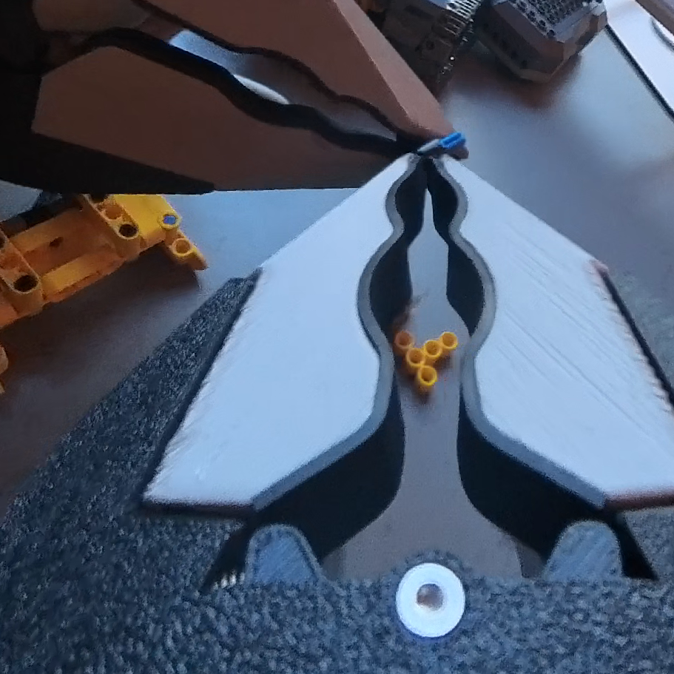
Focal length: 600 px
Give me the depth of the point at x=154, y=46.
About 13.2 cm
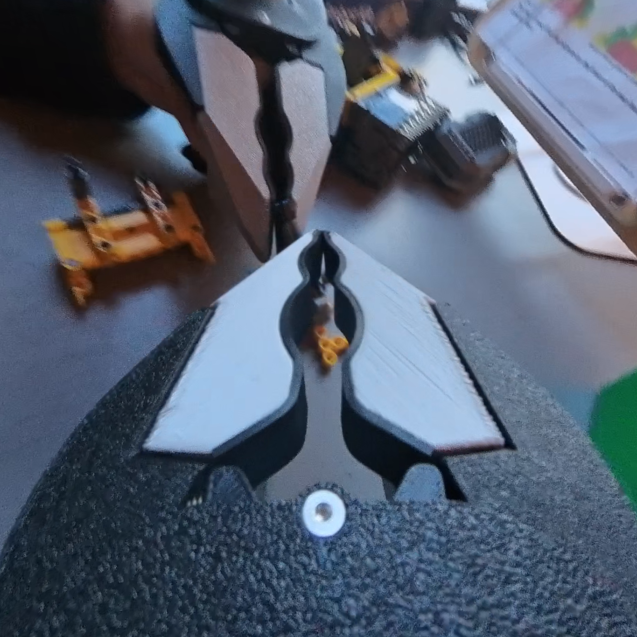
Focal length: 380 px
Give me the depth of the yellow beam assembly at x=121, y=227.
About 20.3 cm
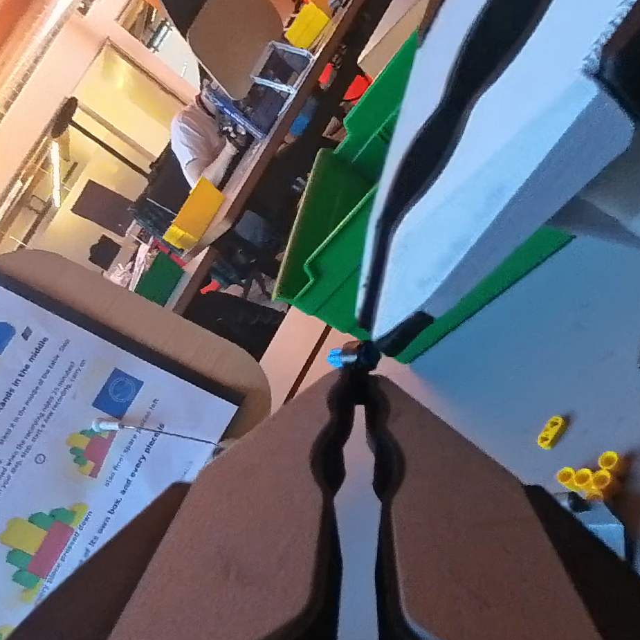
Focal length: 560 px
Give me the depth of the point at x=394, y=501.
About 8.6 cm
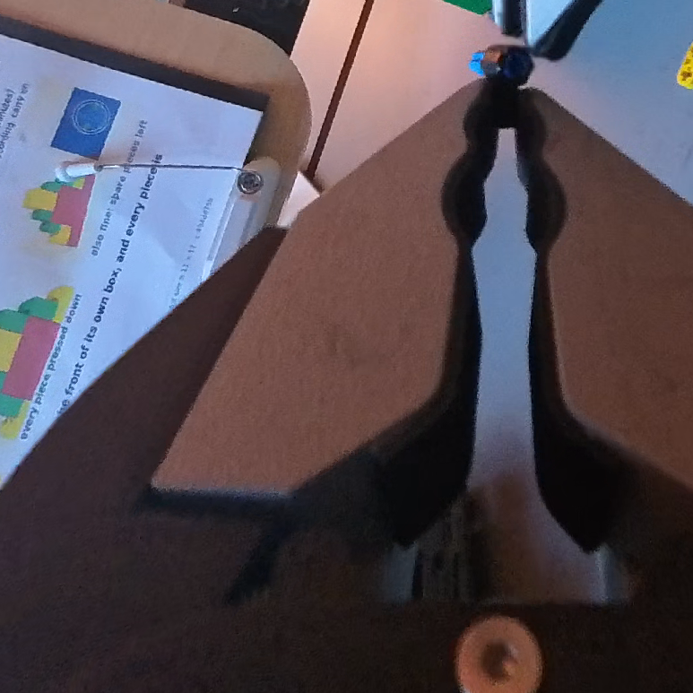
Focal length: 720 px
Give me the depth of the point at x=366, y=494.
About 7.4 cm
